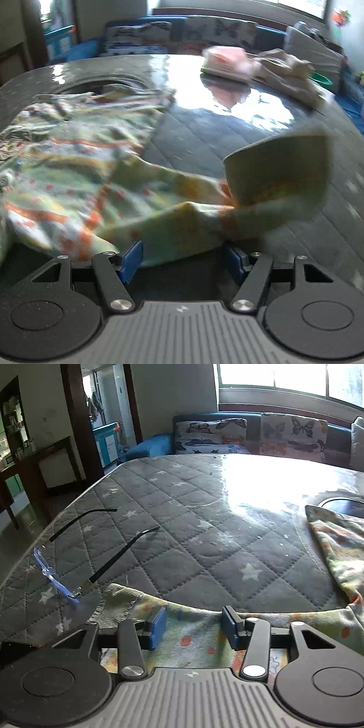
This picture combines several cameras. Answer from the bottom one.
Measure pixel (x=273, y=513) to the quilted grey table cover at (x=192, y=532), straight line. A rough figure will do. I'd say 12 cm.
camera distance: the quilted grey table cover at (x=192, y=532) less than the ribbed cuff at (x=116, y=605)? No
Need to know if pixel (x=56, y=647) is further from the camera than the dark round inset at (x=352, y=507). No
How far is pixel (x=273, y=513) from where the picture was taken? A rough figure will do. 28 cm or so.
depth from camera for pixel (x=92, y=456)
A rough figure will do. I'd say 230 cm.
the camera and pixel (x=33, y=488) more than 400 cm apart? No
